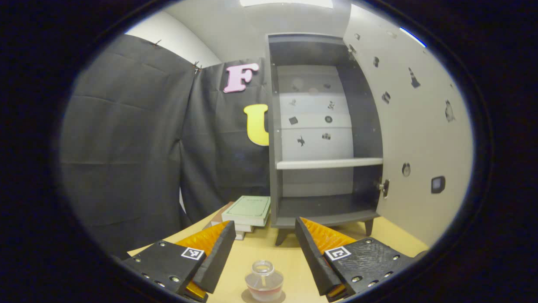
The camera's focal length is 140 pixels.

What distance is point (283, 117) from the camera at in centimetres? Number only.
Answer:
67.8
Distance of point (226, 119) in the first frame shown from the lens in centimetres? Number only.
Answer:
92.1
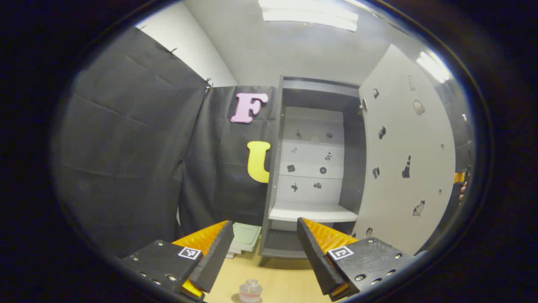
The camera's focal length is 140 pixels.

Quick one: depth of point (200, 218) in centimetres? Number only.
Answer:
86.7
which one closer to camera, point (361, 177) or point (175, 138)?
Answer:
point (361, 177)
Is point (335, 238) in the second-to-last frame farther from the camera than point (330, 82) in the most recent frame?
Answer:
No
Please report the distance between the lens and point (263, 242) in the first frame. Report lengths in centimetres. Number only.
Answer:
43.1
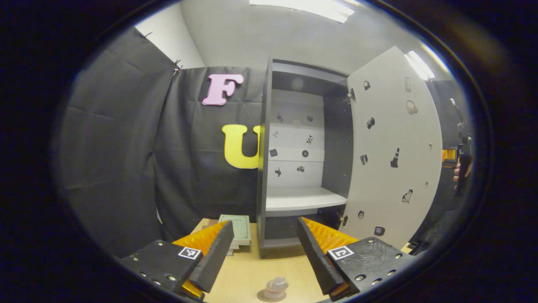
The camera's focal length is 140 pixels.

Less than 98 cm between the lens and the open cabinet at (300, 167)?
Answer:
Yes
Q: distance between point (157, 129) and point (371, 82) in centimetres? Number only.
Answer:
128.0
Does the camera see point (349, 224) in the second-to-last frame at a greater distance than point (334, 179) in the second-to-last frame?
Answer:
No
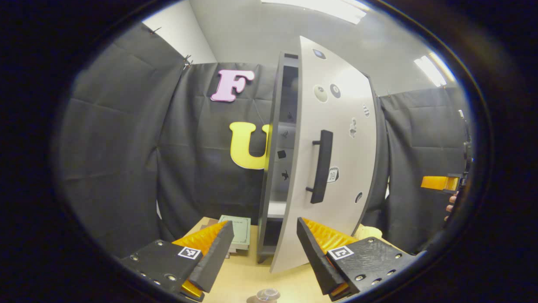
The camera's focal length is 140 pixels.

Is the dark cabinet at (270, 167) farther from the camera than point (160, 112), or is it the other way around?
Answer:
point (160, 112)
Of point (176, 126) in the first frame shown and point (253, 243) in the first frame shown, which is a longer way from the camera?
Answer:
point (176, 126) in the first frame shown
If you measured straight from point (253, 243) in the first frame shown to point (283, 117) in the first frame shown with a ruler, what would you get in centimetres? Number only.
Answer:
65.5
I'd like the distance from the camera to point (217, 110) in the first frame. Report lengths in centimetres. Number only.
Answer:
94.6
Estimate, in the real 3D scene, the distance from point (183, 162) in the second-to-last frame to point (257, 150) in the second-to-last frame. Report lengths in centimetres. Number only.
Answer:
52.1
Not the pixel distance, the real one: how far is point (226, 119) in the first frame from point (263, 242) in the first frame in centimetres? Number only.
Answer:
86.4
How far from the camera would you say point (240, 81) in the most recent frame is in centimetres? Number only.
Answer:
91.3
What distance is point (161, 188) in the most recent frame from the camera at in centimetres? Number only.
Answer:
74.3
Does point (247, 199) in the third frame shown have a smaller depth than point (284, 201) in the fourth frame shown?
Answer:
No
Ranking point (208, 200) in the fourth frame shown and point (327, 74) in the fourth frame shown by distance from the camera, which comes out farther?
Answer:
point (208, 200) in the fourth frame shown
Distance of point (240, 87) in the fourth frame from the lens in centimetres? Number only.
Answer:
91.0
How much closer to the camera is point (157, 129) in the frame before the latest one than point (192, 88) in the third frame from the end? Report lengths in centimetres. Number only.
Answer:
25.8
